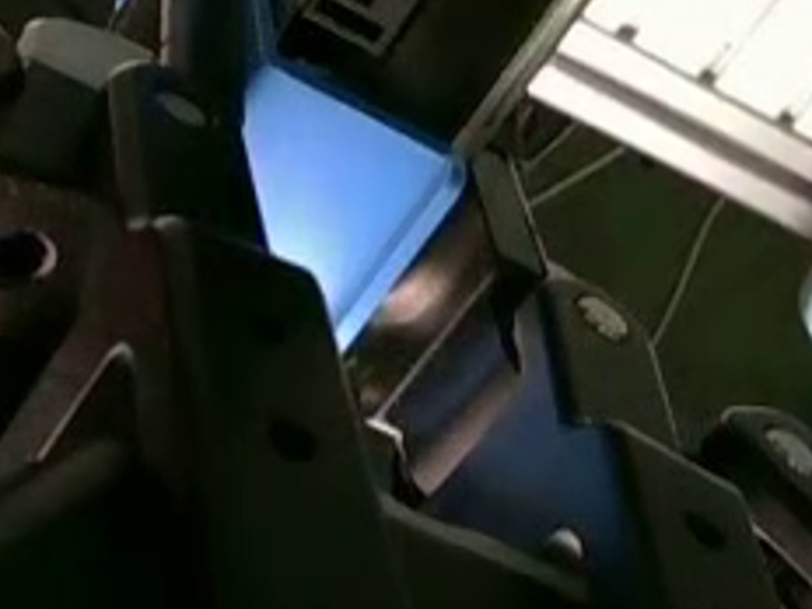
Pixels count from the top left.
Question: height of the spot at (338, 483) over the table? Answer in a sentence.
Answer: It's 0.433 m up.

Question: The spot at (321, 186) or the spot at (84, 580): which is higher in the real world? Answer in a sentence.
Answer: The spot at (84, 580) is higher.

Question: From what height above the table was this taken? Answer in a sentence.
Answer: It's 0.497 m up.

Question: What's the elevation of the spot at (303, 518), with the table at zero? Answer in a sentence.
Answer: It's 0.437 m up.

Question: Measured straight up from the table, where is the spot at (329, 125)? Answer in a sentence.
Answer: Its height is 0.371 m.

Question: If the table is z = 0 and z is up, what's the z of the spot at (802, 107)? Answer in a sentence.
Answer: Its height is 0.000 m.

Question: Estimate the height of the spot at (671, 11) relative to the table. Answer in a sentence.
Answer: Its height is 0.000 m.

